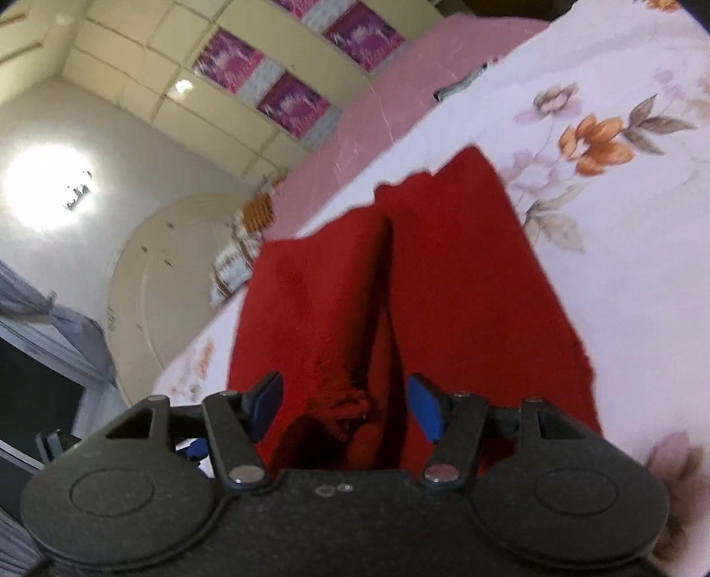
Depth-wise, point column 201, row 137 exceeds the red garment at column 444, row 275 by 2.03 m.
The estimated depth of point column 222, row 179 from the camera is 2.39 m.
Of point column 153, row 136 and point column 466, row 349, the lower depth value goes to point column 466, row 349.
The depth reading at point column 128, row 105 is 1.86 m.
